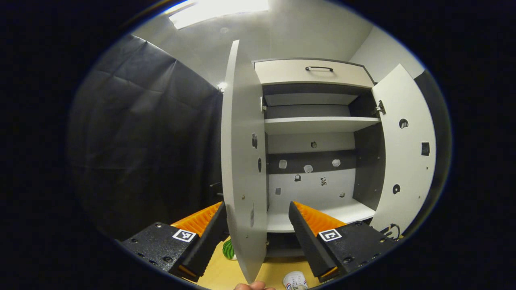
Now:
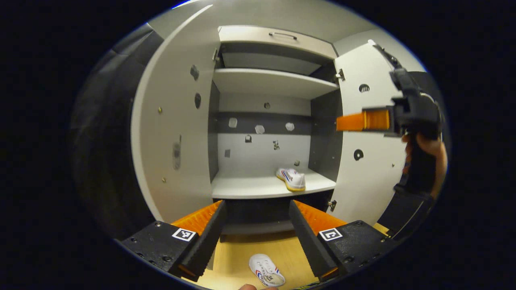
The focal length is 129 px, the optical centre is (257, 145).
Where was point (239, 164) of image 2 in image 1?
[289, 200]
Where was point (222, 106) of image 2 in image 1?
[272, 148]
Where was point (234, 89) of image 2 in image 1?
[281, 132]
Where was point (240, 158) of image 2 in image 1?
[289, 195]
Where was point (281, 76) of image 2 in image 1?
[327, 120]
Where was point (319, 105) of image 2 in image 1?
[362, 138]
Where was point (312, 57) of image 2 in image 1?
[350, 90]
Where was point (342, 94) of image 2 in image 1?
[383, 128]
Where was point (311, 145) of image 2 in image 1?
[356, 177]
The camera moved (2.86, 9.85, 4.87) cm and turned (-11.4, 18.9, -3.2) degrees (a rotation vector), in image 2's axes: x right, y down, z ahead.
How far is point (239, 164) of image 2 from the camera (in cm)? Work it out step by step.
Same point in image 1: (289, 200)
Lens distortion: too large to triangulate
Depth by eye ≈ 62.6 cm
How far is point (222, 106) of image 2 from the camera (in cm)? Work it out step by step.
Same point in image 1: (272, 148)
Lens distortion: too large to triangulate
Depth by eye ≈ 56.9 cm
